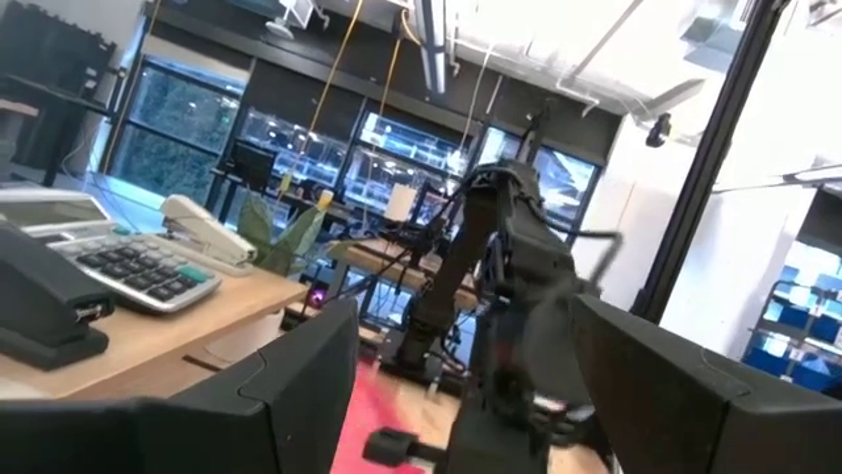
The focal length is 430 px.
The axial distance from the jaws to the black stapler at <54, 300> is 9.5 centimeters.
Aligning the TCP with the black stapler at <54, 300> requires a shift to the left.
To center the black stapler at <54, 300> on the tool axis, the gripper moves 20.1 centimeters left and 4.7 centimeters down.
